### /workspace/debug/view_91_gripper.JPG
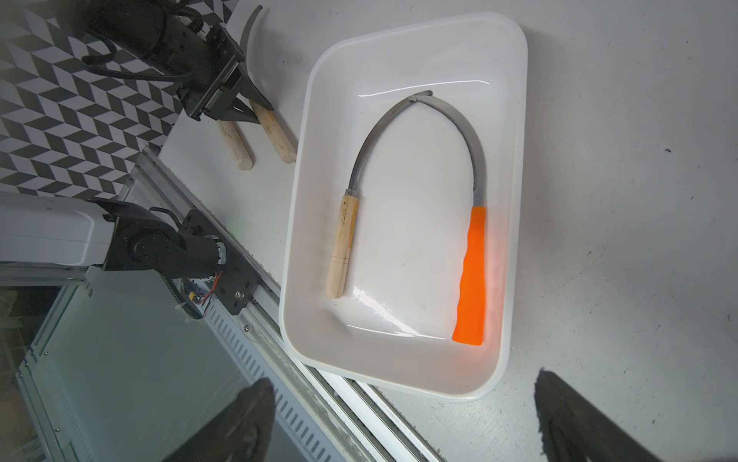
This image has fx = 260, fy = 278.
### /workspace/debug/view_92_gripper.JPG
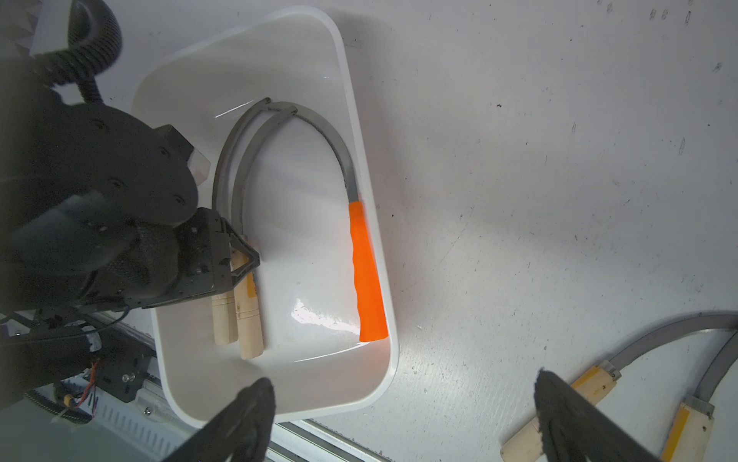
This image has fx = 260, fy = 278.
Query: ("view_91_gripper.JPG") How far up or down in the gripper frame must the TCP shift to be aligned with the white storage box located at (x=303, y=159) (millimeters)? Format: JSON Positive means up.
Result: {"up_mm": 29}
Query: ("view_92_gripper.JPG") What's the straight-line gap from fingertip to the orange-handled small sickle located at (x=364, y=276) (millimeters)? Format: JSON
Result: {"estimate_mm": 189}
